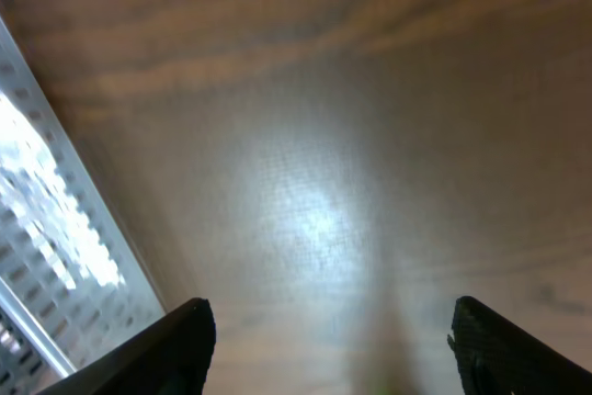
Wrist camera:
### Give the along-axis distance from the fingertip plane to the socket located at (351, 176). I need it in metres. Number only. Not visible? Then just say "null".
null

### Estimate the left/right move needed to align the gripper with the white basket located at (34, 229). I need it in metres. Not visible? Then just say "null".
left: 0.173

